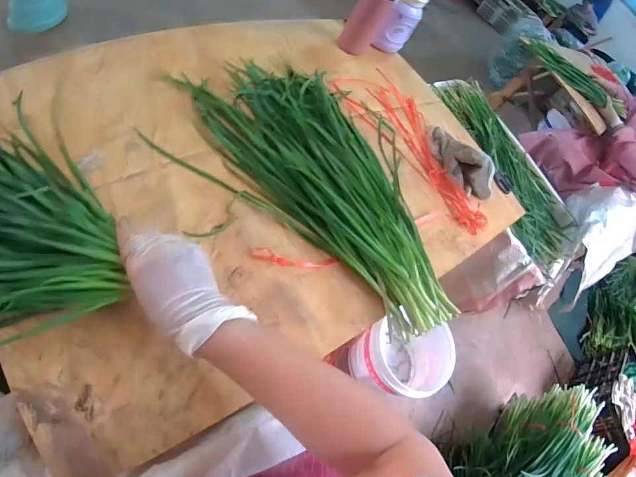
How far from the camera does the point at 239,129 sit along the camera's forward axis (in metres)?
0.552

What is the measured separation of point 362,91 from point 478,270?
0.553 meters

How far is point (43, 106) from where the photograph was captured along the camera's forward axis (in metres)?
0.455

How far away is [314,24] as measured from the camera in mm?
790

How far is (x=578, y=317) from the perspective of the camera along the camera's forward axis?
150.9 centimetres

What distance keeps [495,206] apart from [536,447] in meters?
0.610

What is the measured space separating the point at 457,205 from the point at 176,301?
513mm

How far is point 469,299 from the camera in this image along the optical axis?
40.56 inches

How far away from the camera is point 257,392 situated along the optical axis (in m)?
0.294

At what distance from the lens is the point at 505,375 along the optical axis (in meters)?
1.151

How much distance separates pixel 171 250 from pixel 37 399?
0.204m

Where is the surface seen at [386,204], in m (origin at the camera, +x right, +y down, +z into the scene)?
(0.092, -0.046, 0.536)

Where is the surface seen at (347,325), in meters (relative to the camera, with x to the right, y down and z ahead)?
(0.036, 0.104, 0.480)

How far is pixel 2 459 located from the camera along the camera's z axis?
0.974 ft

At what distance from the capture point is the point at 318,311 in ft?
1.541

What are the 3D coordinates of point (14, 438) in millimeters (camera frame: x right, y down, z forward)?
(-345, 220, 321)

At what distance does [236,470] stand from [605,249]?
1.289 metres
